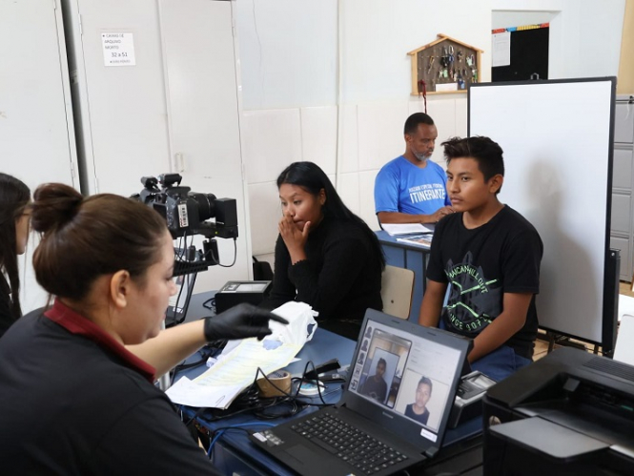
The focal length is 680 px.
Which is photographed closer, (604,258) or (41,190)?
(41,190)

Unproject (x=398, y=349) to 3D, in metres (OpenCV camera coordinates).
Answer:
(0.18, 0.25, 1.54)

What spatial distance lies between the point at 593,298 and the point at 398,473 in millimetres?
1421

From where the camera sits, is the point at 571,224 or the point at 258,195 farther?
the point at 258,195

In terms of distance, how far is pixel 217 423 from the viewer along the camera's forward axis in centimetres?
165

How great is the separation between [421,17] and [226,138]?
6.65 feet

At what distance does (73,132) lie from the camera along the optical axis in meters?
3.39

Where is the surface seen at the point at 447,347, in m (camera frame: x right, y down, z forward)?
(0.28, 0.23, 1.43)

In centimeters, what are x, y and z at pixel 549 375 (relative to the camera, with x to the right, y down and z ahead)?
(44, 26, 127)

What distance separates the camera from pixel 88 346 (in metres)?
1.12

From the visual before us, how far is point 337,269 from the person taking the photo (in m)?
2.41

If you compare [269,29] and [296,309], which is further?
[269,29]

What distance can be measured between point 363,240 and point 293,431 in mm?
1070

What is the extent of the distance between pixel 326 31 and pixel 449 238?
2.56 meters

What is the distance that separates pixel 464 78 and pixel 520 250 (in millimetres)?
3265

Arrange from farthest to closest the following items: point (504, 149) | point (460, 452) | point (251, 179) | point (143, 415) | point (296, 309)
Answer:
point (251, 179)
point (504, 149)
point (296, 309)
point (460, 452)
point (143, 415)

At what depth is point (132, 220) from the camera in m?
1.16

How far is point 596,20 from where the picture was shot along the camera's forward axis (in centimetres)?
576

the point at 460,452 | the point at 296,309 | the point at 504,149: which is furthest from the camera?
the point at 504,149

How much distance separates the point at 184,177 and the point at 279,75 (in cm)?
112

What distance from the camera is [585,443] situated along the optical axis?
1.06 meters

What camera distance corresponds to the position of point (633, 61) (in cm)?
532

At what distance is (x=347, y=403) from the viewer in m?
1.63
